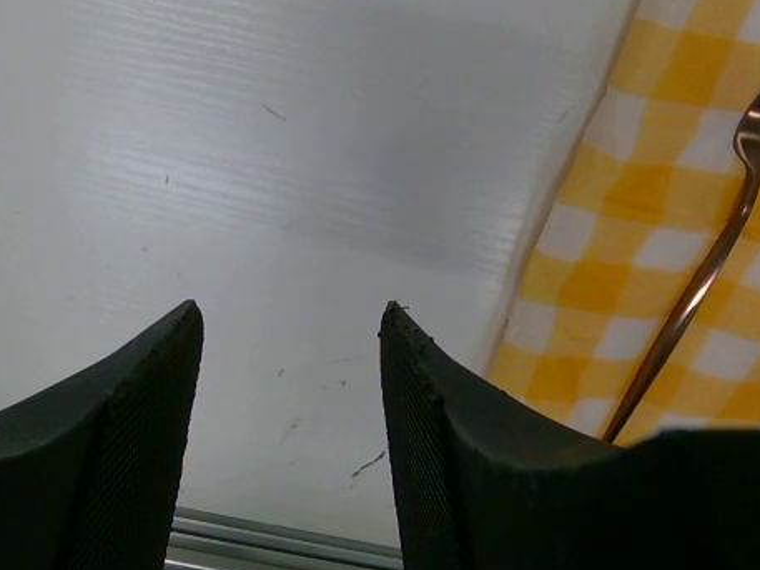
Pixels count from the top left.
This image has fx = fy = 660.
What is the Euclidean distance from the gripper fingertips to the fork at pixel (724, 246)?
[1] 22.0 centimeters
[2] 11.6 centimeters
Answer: 1
